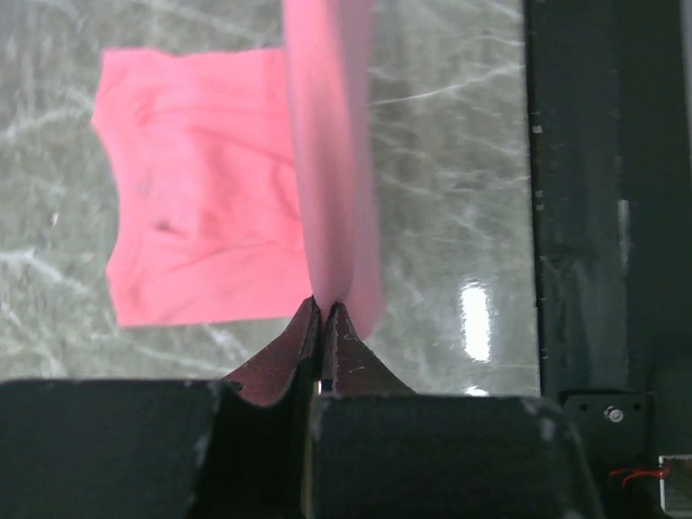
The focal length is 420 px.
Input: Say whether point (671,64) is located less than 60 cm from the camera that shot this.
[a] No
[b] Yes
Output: b
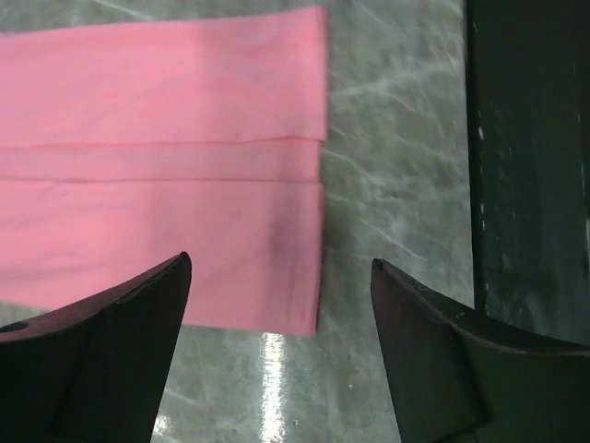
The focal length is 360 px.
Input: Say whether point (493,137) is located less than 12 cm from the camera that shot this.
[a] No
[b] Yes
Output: a
